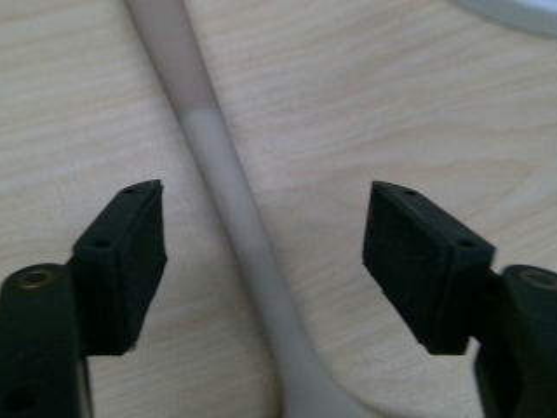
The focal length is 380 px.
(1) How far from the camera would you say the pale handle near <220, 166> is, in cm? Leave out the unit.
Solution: 12.7
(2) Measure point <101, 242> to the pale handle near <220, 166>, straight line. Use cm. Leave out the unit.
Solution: 6.2
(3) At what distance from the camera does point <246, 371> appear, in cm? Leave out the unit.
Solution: 13.0
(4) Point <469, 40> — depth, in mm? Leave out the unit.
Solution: 165
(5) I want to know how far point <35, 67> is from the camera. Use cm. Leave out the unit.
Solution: 15.0
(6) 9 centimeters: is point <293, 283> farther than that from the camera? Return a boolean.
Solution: True
